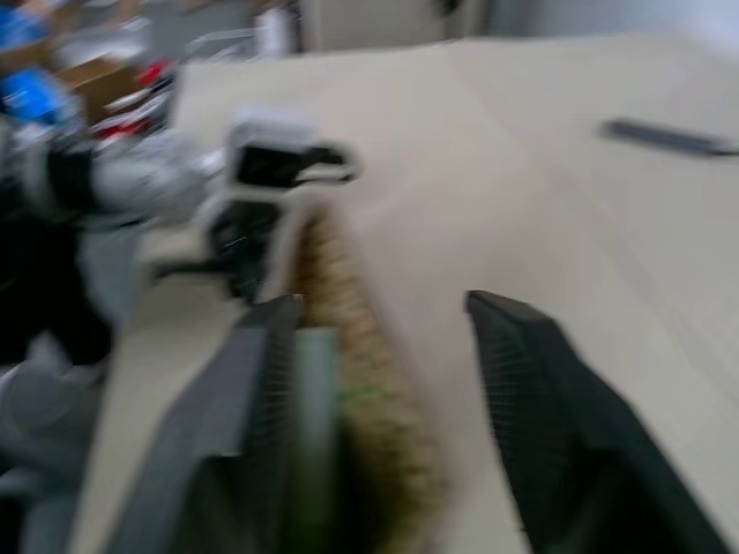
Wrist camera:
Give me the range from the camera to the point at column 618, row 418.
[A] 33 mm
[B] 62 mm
[B]
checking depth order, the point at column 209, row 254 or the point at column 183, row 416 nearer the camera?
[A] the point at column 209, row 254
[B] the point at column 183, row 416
[B]
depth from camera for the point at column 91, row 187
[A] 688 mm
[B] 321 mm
[B]
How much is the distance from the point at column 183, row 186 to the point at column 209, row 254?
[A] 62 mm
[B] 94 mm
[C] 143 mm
[A]
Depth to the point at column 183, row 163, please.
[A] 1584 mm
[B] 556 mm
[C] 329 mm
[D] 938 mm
[C]
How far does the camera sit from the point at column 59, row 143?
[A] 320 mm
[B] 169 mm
[A]
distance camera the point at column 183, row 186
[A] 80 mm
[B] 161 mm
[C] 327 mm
[C]
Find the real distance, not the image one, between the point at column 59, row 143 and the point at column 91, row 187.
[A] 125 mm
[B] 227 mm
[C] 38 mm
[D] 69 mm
[C]
